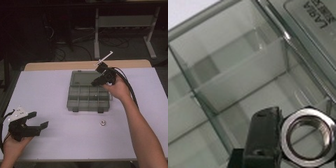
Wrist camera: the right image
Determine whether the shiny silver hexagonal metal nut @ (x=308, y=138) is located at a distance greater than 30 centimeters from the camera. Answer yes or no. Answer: No.
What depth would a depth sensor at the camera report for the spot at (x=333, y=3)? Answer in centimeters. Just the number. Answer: 23.9
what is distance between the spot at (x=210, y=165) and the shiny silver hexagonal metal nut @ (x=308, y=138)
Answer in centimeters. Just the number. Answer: 6.9
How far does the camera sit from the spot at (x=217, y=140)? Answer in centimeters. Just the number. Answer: 21.0
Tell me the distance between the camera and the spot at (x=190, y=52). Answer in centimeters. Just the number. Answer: 22.5
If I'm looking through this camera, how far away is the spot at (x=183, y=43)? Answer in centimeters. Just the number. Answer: 21.3
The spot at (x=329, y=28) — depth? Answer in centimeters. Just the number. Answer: 22.9
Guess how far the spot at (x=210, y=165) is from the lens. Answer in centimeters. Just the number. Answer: 20.3
